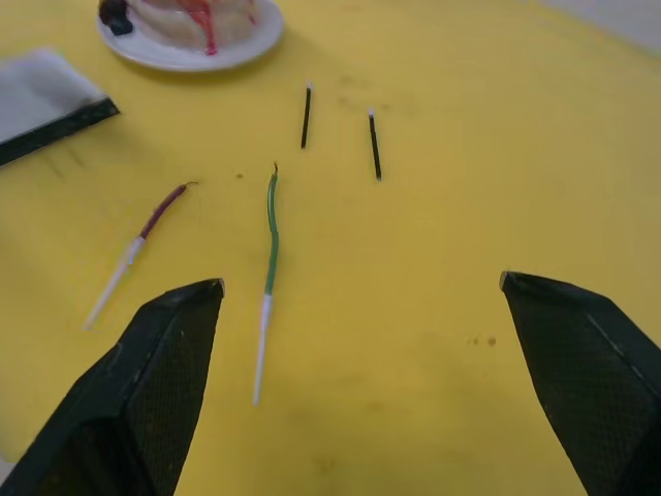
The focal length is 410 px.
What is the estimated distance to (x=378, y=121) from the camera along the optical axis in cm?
26.0

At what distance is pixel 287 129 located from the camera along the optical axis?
244 millimetres

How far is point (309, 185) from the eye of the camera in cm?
22.1

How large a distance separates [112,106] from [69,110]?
0.02 m

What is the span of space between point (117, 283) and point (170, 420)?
12.7 centimetres

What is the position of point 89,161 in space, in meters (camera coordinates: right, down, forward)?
(-0.129, -0.045, 0.211)

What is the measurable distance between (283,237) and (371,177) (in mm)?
66

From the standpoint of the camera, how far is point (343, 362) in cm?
17.1

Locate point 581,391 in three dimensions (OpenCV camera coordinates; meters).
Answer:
(0.046, 0.026, 0.072)

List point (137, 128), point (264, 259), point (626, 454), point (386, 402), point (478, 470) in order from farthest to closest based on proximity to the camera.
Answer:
point (137, 128) → point (264, 259) → point (386, 402) → point (478, 470) → point (626, 454)

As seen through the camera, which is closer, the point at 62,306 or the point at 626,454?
the point at 626,454

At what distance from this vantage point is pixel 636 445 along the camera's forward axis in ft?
0.20

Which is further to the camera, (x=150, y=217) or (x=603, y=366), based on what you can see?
(x=150, y=217)

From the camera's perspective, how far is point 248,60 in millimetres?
258

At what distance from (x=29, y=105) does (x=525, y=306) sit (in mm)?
265

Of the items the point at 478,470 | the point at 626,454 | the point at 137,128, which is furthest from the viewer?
the point at 137,128

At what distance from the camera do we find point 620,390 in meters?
0.06

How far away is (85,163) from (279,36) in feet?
0.50

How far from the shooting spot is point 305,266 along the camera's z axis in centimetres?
19.3

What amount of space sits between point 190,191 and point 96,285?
2.52 inches

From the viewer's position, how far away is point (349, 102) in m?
0.27

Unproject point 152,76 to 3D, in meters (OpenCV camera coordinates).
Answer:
(-0.116, -0.109, 0.257)
